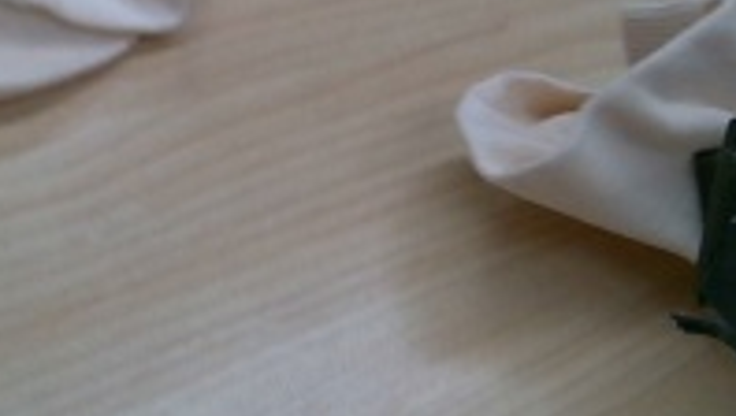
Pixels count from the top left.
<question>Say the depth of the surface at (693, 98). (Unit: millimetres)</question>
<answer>191 mm</answer>
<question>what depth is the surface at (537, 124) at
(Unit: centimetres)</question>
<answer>22.0 cm</answer>
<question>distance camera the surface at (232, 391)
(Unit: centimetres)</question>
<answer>16.6 cm</answer>
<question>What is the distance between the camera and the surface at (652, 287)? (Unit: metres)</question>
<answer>0.224 m</answer>
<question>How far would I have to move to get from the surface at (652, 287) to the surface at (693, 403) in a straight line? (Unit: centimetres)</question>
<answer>3.2 cm</answer>
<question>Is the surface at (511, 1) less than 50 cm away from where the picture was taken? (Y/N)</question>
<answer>Y</answer>
